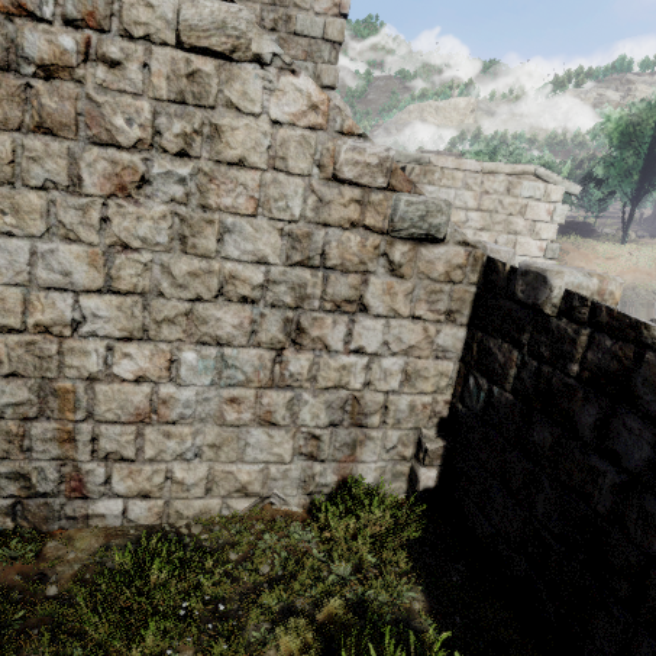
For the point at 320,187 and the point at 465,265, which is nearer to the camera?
the point at 320,187

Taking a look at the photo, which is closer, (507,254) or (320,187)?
(320,187)

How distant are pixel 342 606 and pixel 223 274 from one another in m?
3.36

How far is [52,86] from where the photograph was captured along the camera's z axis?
154 inches

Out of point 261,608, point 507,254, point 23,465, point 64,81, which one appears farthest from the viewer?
point 507,254

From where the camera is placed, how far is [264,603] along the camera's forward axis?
4.44 metres

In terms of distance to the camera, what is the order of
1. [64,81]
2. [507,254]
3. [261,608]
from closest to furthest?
[64,81]
[261,608]
[507,254]

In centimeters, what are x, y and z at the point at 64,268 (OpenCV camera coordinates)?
(-260, -59, 432)

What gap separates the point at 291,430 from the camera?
5557 mm

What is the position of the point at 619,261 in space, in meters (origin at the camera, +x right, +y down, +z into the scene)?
(23.86, -5.61, 40.66)

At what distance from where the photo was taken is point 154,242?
451cm

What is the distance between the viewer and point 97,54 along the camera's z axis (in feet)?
12.9

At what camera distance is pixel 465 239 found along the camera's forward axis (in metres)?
5.58

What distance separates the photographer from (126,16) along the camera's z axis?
3.94m

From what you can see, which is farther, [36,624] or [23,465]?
[23,465]

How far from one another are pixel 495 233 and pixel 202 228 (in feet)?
28.1

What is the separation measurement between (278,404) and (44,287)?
2.78 m

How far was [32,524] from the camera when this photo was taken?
496cm

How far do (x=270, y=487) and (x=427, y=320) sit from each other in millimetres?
2789

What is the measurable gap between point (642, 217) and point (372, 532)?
9313 centimetres

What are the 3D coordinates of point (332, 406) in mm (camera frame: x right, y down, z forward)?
(27, 932, 5637)

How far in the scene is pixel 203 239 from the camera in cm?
465

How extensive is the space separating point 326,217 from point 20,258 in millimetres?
3077
